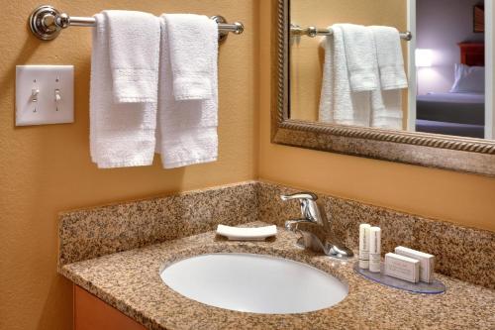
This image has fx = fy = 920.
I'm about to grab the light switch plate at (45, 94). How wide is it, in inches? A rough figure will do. 5 inches
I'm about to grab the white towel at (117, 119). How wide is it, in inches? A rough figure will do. 5 inches
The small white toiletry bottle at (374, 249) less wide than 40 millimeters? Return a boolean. true
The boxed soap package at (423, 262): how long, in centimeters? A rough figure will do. 8 centimeters
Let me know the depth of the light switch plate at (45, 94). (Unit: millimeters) 1718 millimeters
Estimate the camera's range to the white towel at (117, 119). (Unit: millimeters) 1714 millimeters
